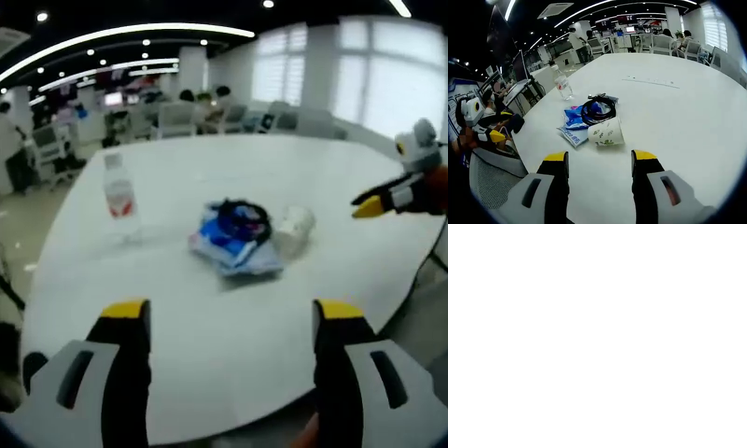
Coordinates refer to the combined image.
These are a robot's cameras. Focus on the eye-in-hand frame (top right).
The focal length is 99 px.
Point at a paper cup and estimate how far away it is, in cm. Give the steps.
Pixel: (605, 132)
Edge pixels: (602, 122), (607, 145)
Span in pixels = √((607 − 602)² + (145 − 122)²) = 24 px
Real span ≈ 5.5 cm
Distance = focal length × real span / span in pixels = 99 × 5.5 / 24 = 22.7 cm
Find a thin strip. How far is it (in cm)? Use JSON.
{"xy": [651, 82], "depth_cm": 39.7}
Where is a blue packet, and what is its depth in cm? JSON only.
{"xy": [573, 122], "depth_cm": 30.9}
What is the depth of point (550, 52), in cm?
446.2
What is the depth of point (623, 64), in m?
0.635
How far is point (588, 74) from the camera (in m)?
0.647
